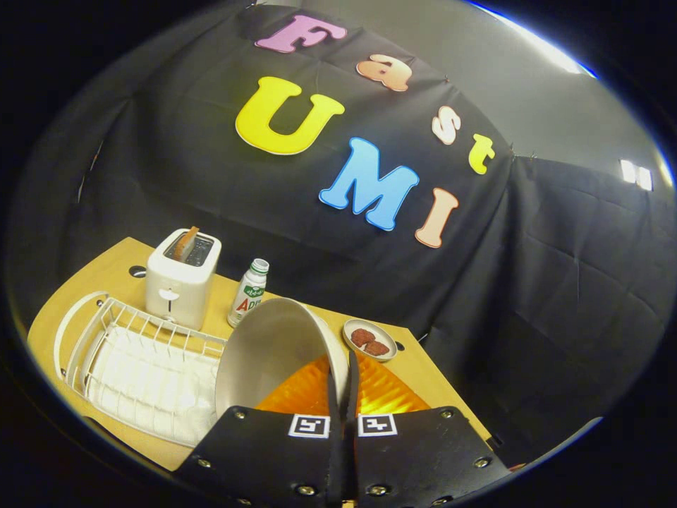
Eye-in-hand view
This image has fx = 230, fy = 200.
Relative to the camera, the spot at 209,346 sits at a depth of thirty-seven centimetres.
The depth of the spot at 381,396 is eight centimetres.
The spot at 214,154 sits fifty-eight centimetres from the camera.
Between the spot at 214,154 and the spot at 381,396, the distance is seventy-eight centimetres.
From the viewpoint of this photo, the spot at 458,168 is ninety-one centimetres away.
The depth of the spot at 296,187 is seventy-two centimetres.
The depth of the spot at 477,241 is one hundred eleven centimetres.
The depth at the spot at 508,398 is fifty-seven centimetres.
